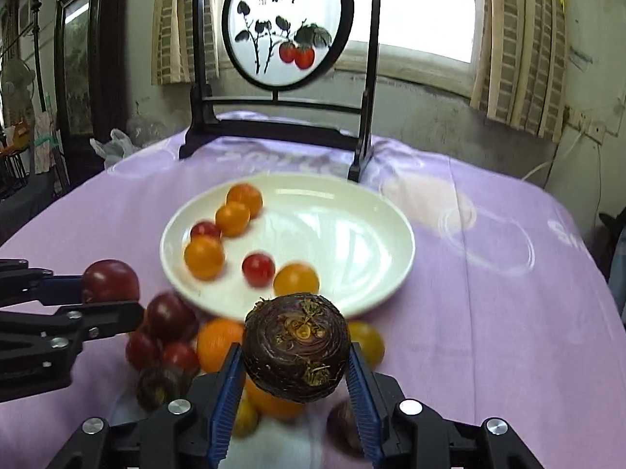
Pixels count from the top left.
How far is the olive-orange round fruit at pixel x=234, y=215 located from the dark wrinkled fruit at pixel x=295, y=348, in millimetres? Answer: Approximately 233mm.
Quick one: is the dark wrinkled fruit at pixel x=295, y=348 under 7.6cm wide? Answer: Yes.
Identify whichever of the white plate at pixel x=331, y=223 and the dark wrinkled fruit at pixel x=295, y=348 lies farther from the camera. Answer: The white plate.
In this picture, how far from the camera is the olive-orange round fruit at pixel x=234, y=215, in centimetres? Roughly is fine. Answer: Approximately 31cm.
